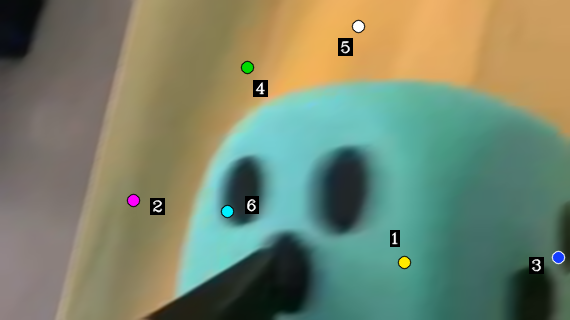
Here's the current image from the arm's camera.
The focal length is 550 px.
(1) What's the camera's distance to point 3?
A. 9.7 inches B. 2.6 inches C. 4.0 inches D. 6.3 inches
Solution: C
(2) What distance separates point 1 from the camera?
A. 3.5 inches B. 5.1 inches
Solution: A
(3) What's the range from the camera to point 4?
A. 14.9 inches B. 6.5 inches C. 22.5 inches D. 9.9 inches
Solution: D
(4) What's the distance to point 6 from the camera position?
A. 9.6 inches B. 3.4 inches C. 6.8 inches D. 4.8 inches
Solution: D
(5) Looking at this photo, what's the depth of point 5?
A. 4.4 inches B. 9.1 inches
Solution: B
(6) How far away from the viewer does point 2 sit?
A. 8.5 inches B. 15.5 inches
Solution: A
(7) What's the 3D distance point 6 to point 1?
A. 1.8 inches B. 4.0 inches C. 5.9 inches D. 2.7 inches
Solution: A
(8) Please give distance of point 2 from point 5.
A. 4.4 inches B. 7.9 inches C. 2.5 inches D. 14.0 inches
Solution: A
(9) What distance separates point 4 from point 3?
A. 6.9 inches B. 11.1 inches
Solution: A
